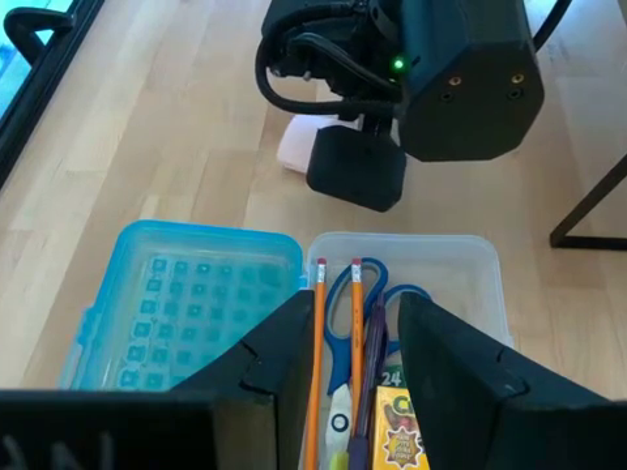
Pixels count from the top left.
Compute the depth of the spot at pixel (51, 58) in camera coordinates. 47.5 cm
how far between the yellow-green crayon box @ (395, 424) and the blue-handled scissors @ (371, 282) 10.4 cm
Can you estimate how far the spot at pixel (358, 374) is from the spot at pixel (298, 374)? 21.2 cm
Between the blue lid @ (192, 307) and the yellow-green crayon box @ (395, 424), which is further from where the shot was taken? the blue lid
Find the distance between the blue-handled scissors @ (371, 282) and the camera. 31.5 cm
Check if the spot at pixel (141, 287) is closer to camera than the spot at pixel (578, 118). yes
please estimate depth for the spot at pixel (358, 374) 27.7 cm
